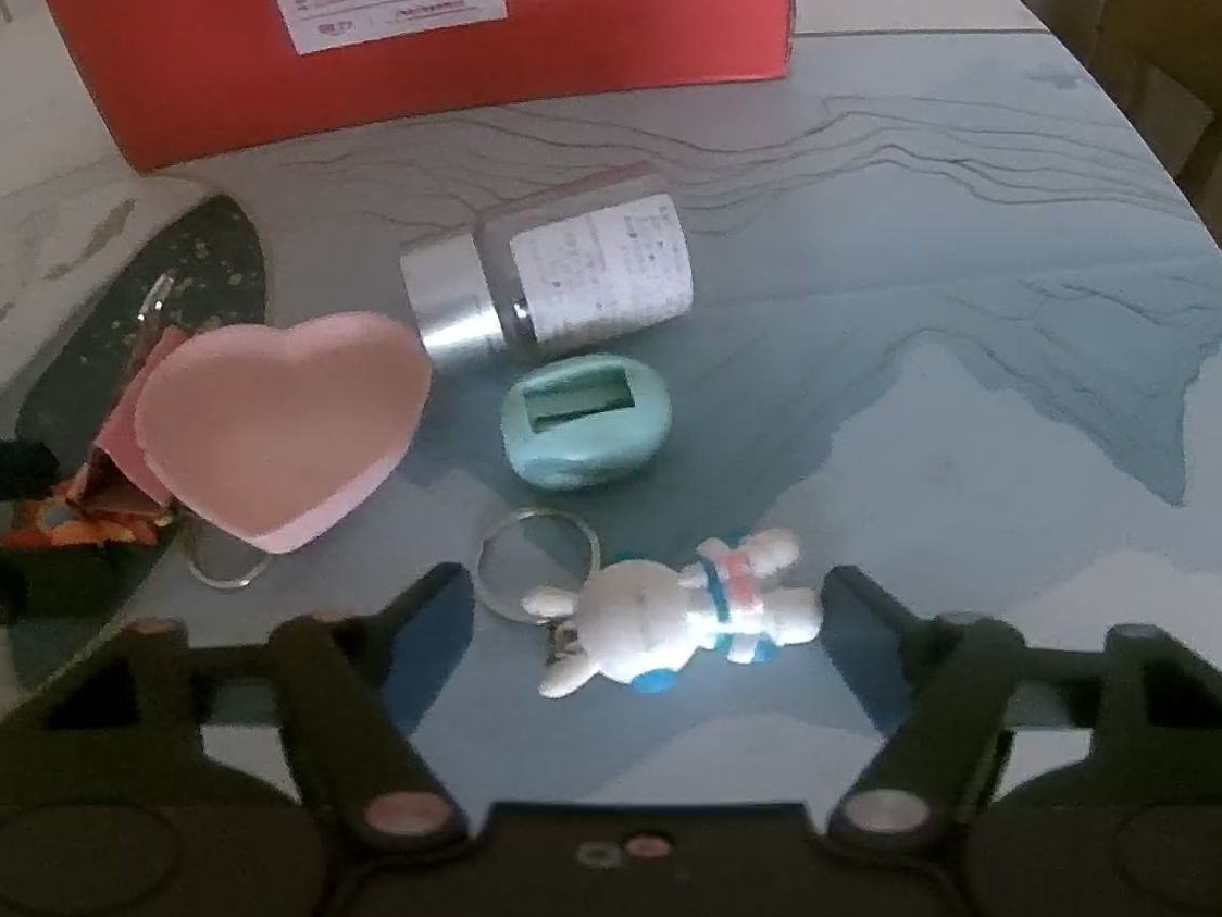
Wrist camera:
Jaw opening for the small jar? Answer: 3.7 cm.
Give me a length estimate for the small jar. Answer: 6.3 cm.
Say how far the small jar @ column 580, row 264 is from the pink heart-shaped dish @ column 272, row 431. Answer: 7.9 cm.
